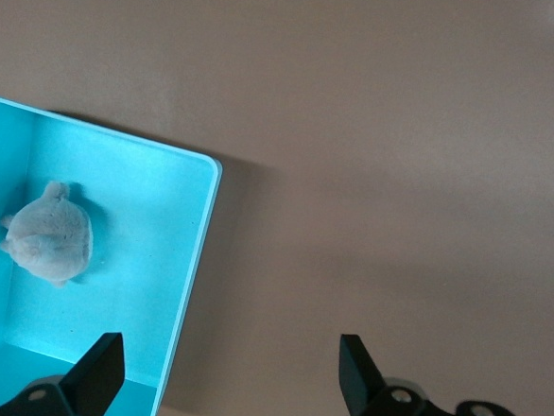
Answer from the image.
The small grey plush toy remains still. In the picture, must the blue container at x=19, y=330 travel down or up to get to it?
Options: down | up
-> up
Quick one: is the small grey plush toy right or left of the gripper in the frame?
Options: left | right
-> left
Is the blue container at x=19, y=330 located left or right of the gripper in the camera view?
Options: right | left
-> left
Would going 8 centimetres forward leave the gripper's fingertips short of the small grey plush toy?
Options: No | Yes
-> Yes
